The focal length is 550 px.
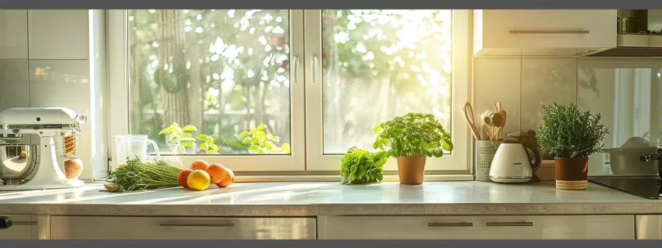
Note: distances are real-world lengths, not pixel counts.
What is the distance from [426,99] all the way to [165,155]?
46.8 inches

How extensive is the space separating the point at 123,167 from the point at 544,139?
1574 millimetres

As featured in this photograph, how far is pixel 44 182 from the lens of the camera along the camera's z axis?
211 centimetres

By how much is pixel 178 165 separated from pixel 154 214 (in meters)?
0.75

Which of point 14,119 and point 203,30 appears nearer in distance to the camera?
point 14,119

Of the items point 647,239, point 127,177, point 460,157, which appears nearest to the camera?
point 647,239

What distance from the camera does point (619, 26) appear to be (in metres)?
2.26

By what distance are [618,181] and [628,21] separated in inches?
25.9

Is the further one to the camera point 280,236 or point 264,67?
point 264,67

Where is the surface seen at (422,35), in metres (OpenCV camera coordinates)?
(0.40, -0.39, 2.45)

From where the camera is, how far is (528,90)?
238 centimetres

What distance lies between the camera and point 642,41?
212 cm

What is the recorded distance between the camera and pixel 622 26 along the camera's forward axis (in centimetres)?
226

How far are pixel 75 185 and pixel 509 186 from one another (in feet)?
5.51

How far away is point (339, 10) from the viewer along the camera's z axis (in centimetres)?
245

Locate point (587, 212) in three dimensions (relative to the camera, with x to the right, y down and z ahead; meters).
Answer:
(0.79, 0.27, 1.70)

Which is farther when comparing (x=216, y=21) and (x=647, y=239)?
(x=216, y=21)

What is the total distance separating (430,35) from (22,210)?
1.71m

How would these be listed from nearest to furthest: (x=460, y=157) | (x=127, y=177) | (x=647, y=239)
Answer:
(x=647, y=239) → (x=127, y=177) → (x=460, y=157)

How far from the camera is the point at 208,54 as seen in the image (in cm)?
247

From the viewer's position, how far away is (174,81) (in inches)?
97.7

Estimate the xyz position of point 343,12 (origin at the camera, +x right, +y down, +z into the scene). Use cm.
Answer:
(6, -49, 245)

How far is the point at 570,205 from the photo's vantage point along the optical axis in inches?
67.0
